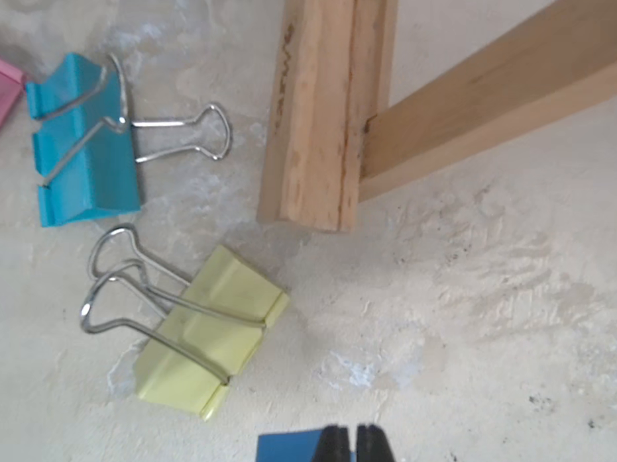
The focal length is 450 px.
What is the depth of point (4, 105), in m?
0.164
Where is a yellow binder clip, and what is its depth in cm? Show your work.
Location: (207, 336)
Endpoints: (89, 260), (245, 364)
Apparent size = √((245 − 89)² + (364 − 260)²) = 187 px
Real size ≈ 7.0 cm
Depth = focal length × real size ÷ apparent size = 450 × 7.0 ÷ 187 = 16.8 cm
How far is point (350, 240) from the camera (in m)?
0.187
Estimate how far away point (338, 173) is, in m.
0.137
